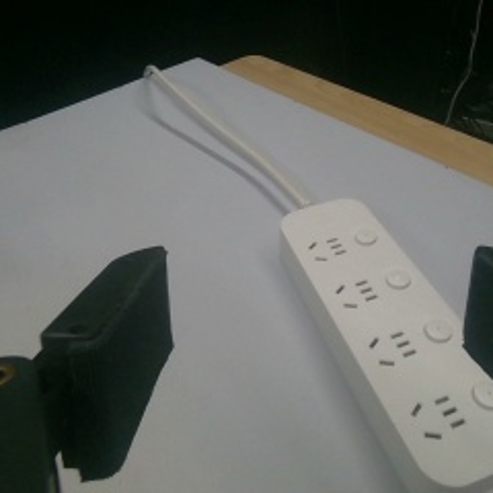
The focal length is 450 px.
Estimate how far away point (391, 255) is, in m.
0.29
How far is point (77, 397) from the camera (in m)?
0.07
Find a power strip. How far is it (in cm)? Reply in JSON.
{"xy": [409, 350], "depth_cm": 23.9}
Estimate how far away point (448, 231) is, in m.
0.35
